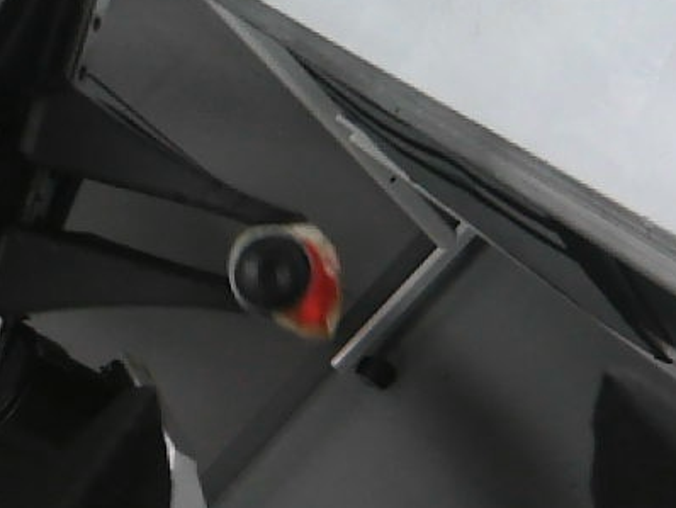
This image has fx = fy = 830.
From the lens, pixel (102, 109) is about 8.5 inches away.
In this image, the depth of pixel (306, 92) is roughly 43.3 inches.
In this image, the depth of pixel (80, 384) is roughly 20.8 inches.
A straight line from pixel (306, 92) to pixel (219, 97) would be 4.5 inches long.
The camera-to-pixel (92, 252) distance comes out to 8.8 inches.
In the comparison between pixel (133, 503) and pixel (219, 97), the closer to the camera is pixel (133, 503).
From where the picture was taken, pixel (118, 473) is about 3.7 inches away.
